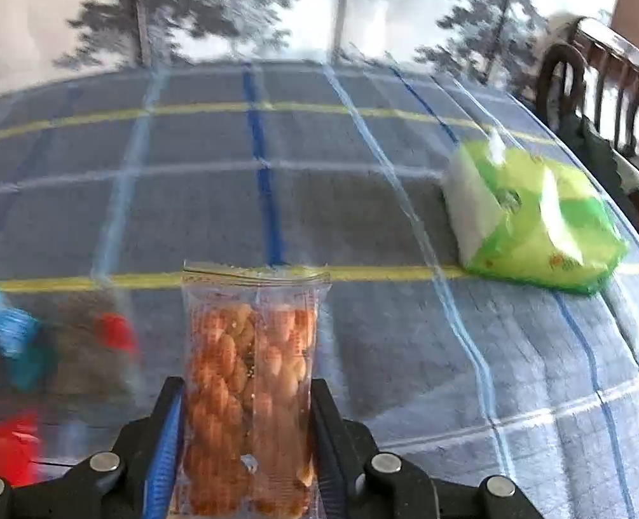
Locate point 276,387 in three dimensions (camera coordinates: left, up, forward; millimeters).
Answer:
(12, -37, 107)

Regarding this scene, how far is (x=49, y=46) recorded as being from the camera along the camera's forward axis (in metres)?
0.680

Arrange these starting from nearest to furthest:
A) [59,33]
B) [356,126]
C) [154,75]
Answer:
[356,126] → [154,75] → [59,33]

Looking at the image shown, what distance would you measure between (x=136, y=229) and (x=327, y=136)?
0.190 meters

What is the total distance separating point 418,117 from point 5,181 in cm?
41.6

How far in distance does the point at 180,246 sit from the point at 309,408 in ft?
0.513

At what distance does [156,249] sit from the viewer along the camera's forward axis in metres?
0.223

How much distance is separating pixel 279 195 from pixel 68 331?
0.556 ft

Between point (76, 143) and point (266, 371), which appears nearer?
point (266, 371)

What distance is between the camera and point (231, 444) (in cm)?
9.5

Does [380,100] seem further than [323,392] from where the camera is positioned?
Yes

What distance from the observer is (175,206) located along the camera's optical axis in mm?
251

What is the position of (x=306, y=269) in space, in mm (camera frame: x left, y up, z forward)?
(7, -6, 230)

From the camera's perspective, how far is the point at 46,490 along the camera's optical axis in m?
0.057

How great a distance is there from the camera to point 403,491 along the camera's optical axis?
2.67 inches

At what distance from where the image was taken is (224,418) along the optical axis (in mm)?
99

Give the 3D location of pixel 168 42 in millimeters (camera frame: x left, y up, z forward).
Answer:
(330, 528, 777)

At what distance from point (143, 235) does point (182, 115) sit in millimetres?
166

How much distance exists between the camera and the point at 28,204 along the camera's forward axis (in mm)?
235

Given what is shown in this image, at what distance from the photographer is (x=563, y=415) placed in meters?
0.188

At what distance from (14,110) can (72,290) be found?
329 millimetres

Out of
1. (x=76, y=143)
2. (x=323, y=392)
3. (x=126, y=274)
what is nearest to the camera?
(x=323, y=392)

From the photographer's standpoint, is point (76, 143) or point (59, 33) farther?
point (59, 33)
